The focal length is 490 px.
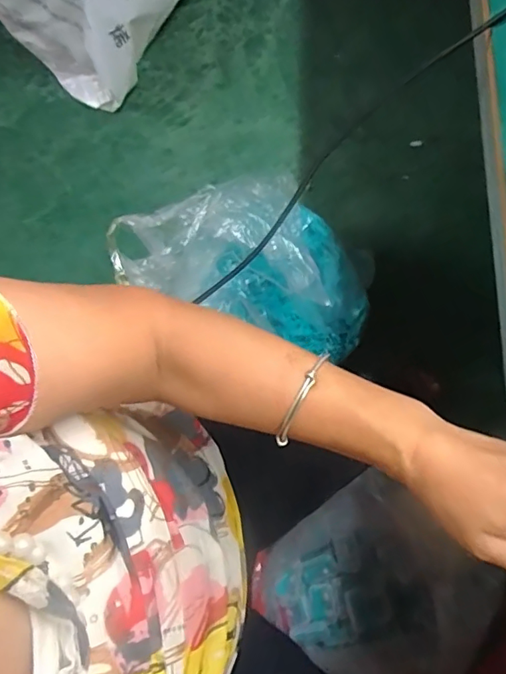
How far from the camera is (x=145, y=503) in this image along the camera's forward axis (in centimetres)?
31.3

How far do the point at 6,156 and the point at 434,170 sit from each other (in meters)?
1.037

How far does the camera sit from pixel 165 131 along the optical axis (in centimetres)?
125.1

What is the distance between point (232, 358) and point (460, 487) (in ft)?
0.506

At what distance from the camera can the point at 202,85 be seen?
1260 mm

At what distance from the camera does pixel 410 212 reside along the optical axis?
3.758ft

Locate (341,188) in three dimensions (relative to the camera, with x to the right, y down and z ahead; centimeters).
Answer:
(21.2, -35.1, 114.6)

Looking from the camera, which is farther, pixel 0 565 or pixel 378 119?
pixel 378 119

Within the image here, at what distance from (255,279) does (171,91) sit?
2.419ft

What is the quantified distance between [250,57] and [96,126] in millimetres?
434

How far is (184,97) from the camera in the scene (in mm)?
1264

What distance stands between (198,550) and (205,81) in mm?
1218

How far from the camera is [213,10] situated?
1.326 m

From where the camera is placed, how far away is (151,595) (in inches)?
11.44

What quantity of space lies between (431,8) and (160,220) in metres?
1.040

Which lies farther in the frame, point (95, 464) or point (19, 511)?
point (95, 464)

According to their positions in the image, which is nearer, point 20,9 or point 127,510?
point 127,510

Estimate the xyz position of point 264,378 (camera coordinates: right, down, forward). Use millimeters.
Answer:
(8, 26, 306)

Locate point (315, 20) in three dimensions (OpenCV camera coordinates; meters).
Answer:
(0.164, -0.829, 1.264)

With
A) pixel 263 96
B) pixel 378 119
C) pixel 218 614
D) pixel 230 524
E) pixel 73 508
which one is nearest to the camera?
pixel 73 508

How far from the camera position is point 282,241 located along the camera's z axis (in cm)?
73.8

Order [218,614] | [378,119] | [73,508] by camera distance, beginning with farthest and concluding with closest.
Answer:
[378,119] > [218,614] > [73,508]

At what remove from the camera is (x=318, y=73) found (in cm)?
132.2
